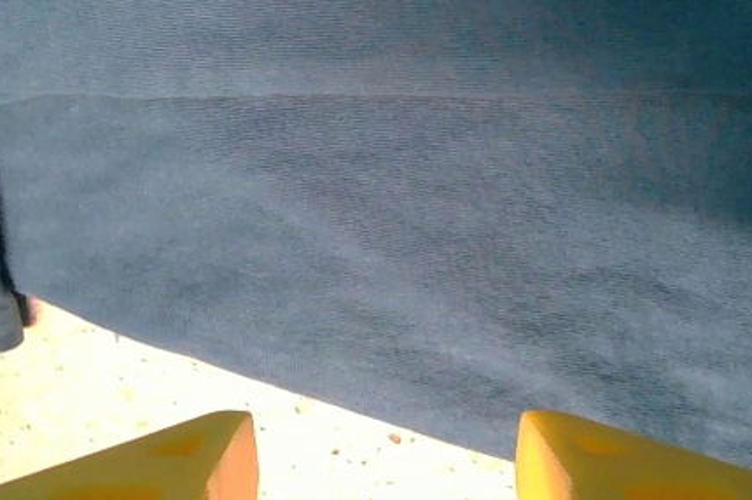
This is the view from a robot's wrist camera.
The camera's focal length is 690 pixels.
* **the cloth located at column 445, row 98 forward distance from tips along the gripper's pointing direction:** 0.055 metres
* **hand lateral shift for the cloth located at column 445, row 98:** right by 0.011 metres
